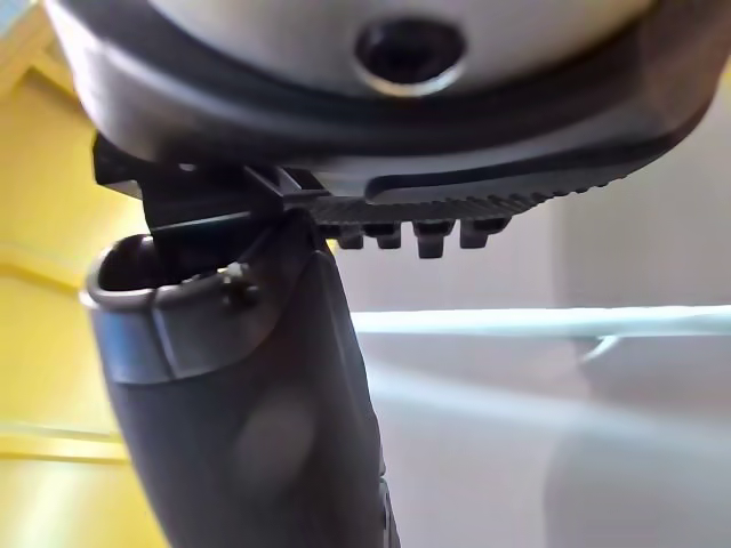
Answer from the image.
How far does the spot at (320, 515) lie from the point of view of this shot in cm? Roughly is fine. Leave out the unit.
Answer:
7
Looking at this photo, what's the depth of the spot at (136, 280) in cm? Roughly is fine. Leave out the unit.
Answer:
7
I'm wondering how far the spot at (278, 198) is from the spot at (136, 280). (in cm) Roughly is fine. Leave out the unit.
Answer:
3
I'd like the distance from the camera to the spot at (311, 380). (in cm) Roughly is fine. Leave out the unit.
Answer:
7
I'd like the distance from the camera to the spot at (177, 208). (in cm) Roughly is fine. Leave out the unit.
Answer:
6
